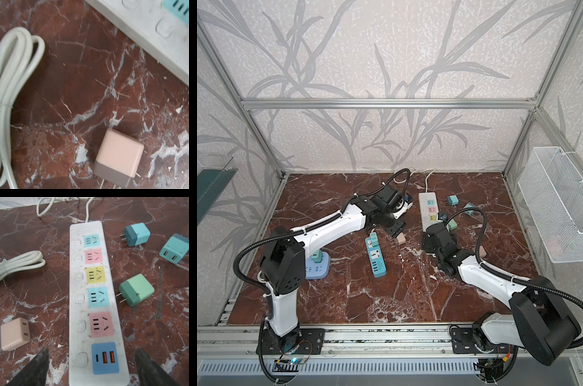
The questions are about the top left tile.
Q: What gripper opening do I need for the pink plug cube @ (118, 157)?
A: around 0.041 meters
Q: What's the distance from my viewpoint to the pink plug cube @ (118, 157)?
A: around 0.176 meters
